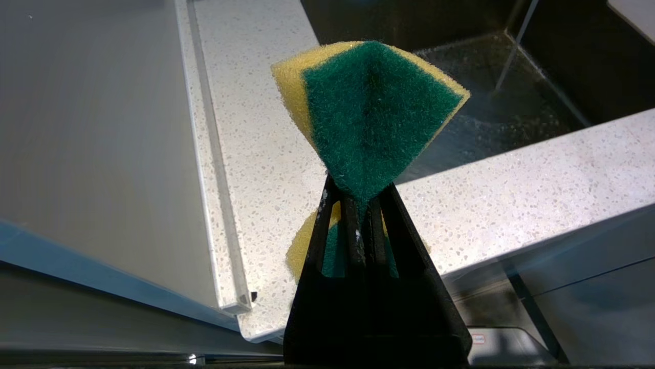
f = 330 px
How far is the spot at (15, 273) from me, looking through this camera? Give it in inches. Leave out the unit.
4.8
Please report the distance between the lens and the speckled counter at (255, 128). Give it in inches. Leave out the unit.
15.0
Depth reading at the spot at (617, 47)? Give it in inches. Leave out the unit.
20.3
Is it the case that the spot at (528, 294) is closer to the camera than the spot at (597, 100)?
nope
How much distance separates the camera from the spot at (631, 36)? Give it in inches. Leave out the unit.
19.5
